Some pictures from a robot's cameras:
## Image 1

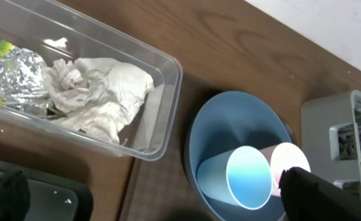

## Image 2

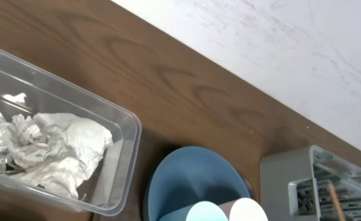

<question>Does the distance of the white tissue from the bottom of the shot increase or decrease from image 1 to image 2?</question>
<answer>decrease</answer>
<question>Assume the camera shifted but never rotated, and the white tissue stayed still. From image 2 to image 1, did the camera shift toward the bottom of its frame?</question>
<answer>yes</answer>
